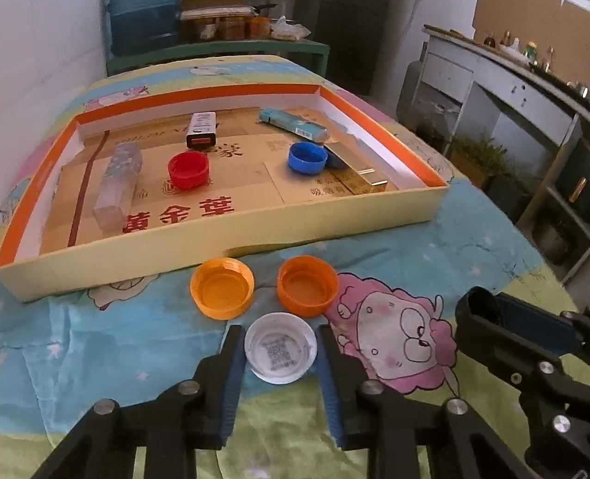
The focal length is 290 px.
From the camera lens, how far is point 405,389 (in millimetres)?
114

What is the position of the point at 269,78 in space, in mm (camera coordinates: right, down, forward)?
(-42, -287, 446)

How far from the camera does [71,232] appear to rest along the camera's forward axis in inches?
5.90

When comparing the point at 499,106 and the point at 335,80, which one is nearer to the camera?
the point at 499,106

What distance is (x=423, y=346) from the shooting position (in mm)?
130

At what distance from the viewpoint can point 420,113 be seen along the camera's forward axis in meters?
1.365

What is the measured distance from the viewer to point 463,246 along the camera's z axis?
192 mm

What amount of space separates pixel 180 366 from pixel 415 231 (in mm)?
173

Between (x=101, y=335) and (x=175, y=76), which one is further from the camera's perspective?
(x=175, y=76)

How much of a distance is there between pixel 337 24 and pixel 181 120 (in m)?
1.977

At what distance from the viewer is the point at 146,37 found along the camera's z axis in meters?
0.683

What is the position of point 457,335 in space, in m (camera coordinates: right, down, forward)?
(0.077, 0.043, 0.112)

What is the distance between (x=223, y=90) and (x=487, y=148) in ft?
4.339

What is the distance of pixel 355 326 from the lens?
13.5 centimetres

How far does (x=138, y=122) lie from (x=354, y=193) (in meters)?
0.248

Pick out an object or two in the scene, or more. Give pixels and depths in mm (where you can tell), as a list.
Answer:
- white cap (280,354): 117 mm
- water jug (146,5)
- white stick (203,129): 224 mm
- teal pack (292,124): 261 mm
- tray (210,245): 140 mm
- red cap (188,171): 196 mm

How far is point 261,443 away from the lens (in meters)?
0.092

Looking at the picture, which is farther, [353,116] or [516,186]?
[516,186]
